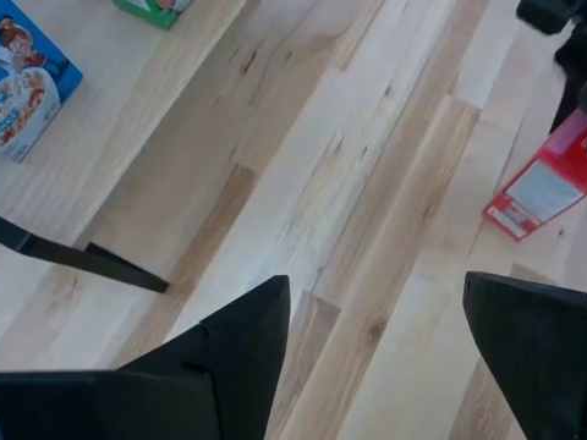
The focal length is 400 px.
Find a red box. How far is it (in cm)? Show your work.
Position in the image: (576, 158)
Edge pixels: (533, 156), (580, 199)
Apparent size = sqrt((580 - 533)**2 + (199 - 156)**2) = 64 px
Actual size ~ 4.2 cm
Distance = focal length * actual size / apparent size = 400 * 4.2 / 64 = 26.2 cm
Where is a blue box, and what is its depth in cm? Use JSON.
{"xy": [11, 75], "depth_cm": 21.0}
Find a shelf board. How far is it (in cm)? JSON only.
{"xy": [136, 60], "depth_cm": 26.3}
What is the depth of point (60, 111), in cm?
25.0
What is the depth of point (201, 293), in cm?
36.9
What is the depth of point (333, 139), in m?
0.420
